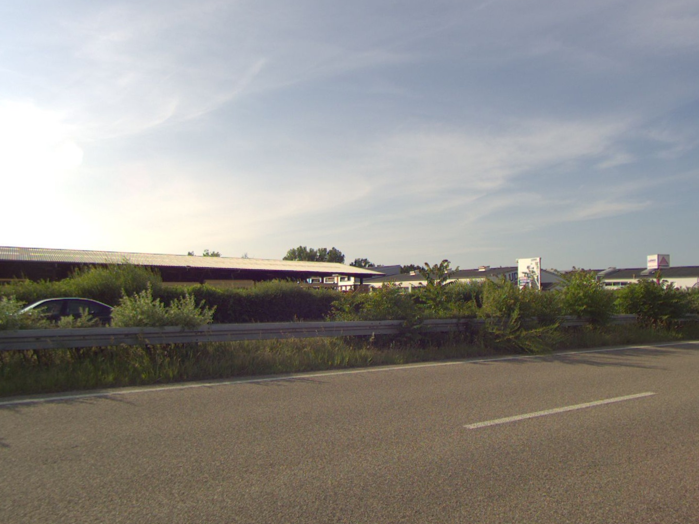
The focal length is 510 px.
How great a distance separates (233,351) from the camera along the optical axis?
8842 millimetres

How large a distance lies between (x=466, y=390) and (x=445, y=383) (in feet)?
1.71

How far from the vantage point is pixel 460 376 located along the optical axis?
8.64 meters

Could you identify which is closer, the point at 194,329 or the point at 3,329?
the point at 3,329

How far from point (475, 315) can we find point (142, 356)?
8553 mm

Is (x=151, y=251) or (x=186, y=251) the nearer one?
(x=151, y=251)

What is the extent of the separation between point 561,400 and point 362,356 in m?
4.20

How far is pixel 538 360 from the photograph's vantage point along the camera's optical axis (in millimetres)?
10684

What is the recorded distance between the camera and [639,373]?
9.44 metres

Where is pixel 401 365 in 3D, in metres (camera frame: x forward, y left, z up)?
(9.58, -0.97, -1.87)

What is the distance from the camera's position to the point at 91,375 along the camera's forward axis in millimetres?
7519

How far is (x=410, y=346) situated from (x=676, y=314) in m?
13.5

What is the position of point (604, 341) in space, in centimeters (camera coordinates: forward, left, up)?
(1477, -724, -219)

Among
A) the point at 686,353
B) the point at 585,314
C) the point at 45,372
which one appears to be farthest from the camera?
the point at 585,314

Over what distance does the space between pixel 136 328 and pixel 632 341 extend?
13.2 meters

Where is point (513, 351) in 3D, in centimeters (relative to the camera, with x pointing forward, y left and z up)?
(1201, -380, -202)

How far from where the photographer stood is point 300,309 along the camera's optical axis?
3495 centimetres

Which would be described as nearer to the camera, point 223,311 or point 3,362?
point 3,362

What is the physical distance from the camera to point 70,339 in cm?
813

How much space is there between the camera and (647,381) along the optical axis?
28.1 feet

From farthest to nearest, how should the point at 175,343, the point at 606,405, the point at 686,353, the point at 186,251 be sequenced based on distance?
the point at 186,251 → the point at 686,353 → the point at 175,343 → the point at 606,405

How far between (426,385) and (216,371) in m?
3.44

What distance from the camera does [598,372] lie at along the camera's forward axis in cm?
925
